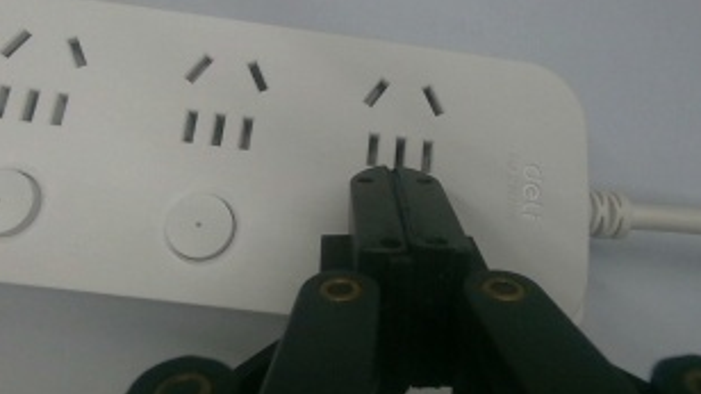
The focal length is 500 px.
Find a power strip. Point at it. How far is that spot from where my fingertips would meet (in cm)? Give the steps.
Where the fingertips would meet: at (372, 208), depth ≈ 11.2 cm
Power strip: at (108, 149), depth ≈ 10.8 cm
Forward = object depth − fingertip depth = 10.8 − 11.2 = -0.4 cm
Right of the fingertips ≈ -5.8 cm
Down from the fingertips ≈ -1.3 cm
Straight-line distance = √(forward² + right² + down²) = √((-0.4)² + (-5.8)² + (-1.3)²) = 6.0 cm
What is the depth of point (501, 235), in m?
0.112
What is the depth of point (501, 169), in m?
0.115
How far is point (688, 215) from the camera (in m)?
0.135
